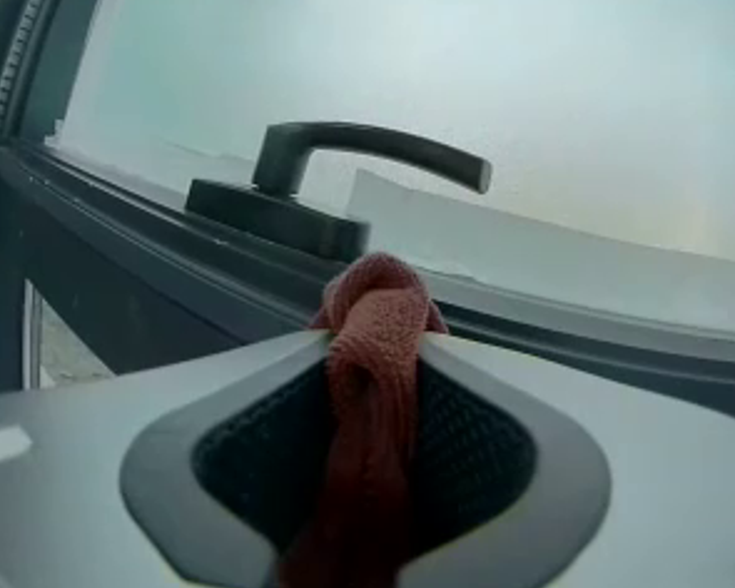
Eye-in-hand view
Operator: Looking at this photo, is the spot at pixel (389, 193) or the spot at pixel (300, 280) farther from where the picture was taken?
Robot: the spot at pixel (389, 193)
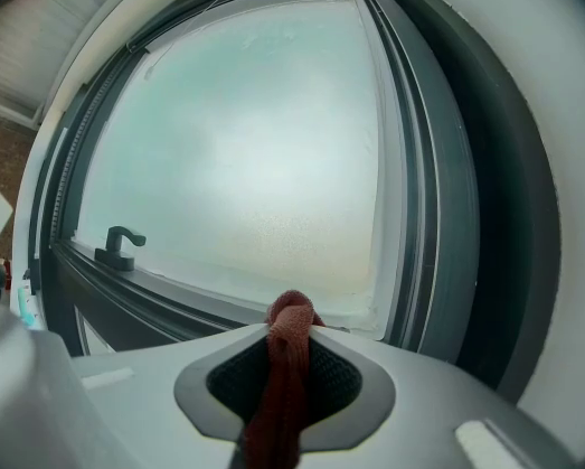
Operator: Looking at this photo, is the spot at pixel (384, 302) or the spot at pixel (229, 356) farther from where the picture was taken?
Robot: the spot at pixel (384, 302)
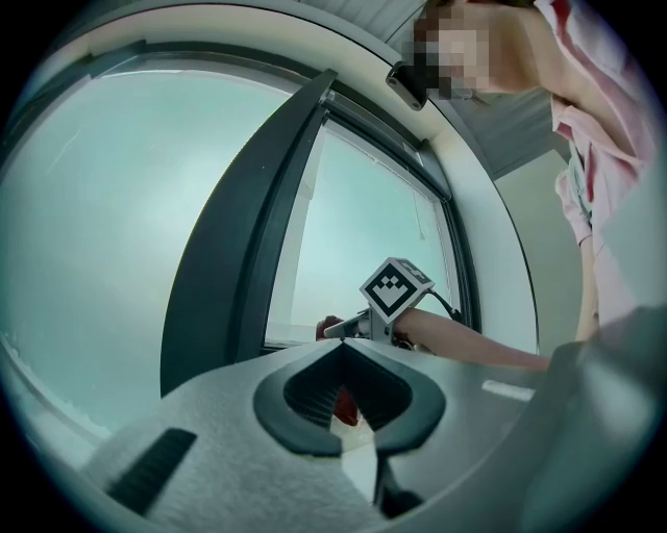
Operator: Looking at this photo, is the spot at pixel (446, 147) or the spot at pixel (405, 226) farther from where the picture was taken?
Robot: the spot at pixel (446, 147)
